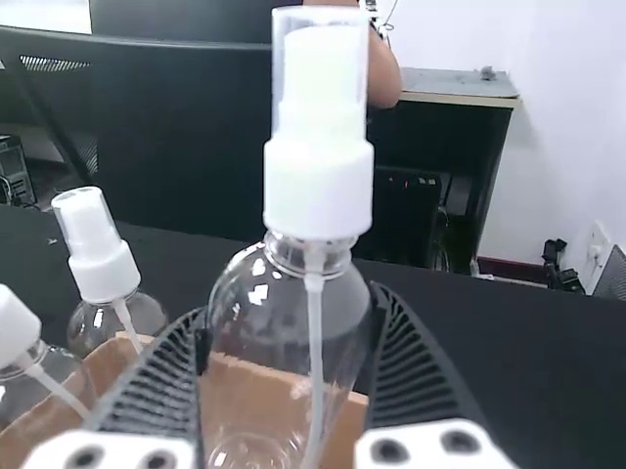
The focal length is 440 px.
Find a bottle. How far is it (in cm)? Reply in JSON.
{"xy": [113, 307], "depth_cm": 17.5}
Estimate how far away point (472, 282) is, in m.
0.35
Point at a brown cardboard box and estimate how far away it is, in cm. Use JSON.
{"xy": [111, 357], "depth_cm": 17.7}
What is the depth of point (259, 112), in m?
0.59
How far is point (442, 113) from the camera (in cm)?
136.1
